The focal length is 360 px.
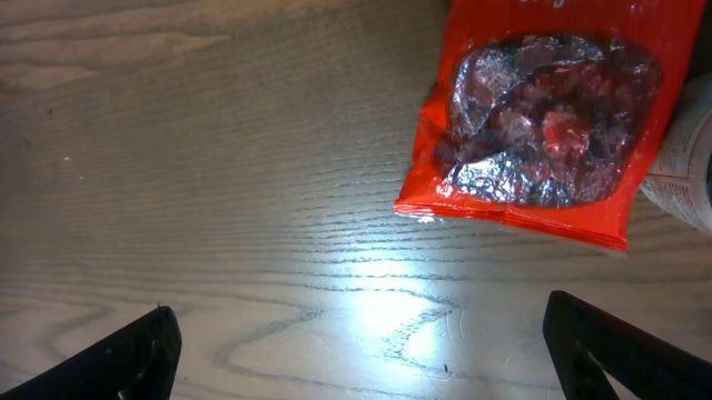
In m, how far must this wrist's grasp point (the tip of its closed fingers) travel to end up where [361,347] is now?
0.16

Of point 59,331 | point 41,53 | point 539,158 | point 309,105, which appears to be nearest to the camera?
point 539,158

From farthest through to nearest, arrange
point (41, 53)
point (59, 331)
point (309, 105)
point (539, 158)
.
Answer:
point (59, 331) > point (41, 53) > point (309, 105) > point (539, 158)

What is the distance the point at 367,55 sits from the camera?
0.19 meters

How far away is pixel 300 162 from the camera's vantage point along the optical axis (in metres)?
0.22

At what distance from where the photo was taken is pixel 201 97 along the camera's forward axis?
0.746 feet

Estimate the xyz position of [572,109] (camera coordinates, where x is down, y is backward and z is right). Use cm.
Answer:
(-3.6, -14.6, 8.9)

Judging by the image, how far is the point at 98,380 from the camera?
0.219 ft

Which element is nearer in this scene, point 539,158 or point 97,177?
point 539,158

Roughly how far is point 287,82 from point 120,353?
0.17 meters

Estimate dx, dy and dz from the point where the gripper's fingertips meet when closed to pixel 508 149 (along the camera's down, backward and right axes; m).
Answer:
(-0.057, -0.066, 0.070)

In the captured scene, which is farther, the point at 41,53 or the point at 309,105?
the point at 41,53

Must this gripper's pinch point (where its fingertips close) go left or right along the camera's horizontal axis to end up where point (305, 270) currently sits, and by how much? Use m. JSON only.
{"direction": "left", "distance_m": 0.031}

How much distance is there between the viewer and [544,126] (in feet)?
0.50

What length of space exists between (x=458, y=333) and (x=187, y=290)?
0.20 m

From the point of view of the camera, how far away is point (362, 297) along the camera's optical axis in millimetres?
232

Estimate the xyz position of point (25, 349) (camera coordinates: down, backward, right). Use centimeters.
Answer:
(14.6, -34.5, -31.5)

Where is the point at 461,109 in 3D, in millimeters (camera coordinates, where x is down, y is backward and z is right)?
(-41, -168, 51)

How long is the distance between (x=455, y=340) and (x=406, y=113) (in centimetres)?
14.1

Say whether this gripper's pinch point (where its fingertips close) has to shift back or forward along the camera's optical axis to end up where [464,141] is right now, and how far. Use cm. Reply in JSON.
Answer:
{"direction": "forward", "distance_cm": 7.6}

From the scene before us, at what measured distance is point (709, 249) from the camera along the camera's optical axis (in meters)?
0.17

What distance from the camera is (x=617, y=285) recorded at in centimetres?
18.9

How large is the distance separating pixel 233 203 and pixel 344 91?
0.346 feet

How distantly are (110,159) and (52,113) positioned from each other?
5.7 centimetres

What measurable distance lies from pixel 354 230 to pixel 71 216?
0.23 metres

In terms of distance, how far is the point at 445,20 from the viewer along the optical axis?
18.0cm

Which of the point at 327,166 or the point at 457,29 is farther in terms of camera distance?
the point at 327,166
